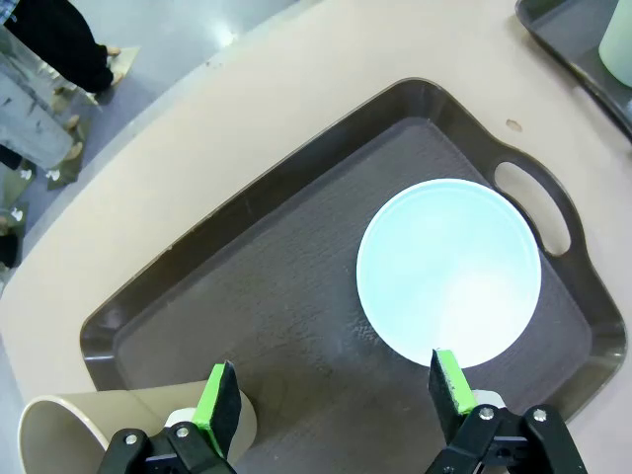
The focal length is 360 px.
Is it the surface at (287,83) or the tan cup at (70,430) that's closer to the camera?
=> the tan cup at (70,430)
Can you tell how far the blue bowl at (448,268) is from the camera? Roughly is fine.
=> about 8 inches
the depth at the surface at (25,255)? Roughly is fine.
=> about 60 inches
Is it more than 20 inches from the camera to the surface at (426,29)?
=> no
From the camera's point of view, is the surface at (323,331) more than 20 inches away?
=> no
